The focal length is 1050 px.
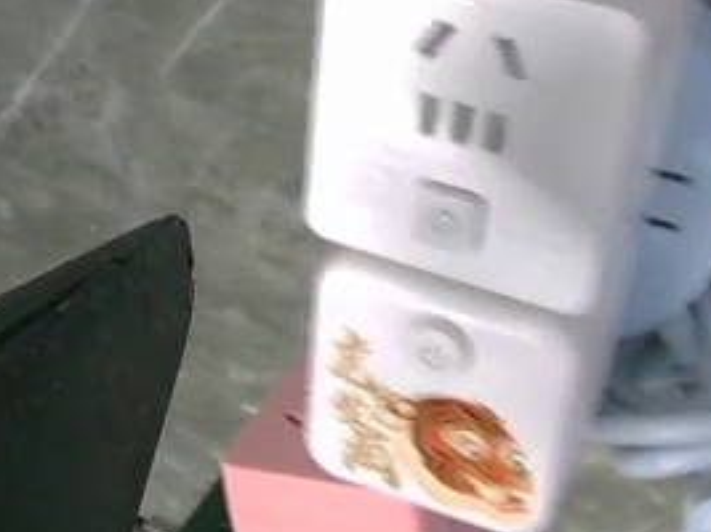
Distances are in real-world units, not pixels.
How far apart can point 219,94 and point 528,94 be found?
0.155 m

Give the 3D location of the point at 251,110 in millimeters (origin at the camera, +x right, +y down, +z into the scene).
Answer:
(-30, -46, 311)

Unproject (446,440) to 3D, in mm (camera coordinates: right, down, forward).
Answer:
(19, 35, 220)

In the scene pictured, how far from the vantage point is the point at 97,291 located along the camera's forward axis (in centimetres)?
12.4

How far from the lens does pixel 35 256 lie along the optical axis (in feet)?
1.250

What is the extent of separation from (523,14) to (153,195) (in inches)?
7.77

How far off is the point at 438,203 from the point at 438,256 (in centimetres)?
1.1

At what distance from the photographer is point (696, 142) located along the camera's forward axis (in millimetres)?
227

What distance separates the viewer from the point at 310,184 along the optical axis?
0.204 m

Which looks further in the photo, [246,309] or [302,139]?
[246,309]

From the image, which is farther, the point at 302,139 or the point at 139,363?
the point at 302,139

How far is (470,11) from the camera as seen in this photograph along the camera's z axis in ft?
0.569

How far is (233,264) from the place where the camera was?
0.346m

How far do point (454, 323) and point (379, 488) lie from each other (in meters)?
0.049

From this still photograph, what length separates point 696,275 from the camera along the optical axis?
0.242m

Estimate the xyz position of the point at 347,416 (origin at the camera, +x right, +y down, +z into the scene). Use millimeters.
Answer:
(-1, 31, 228)

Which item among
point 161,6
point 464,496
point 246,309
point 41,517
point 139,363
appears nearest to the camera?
point 41,517

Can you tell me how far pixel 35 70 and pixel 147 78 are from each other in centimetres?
4.1

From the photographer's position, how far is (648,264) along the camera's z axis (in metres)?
0.245

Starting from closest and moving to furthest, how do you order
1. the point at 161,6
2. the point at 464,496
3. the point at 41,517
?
1. the point at 41,517
2. the point at 464,496
3. the point at 161,6

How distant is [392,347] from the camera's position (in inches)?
8.42

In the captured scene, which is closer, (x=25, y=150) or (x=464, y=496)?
(x=464, y=496)

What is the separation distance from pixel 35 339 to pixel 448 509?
0.137 m
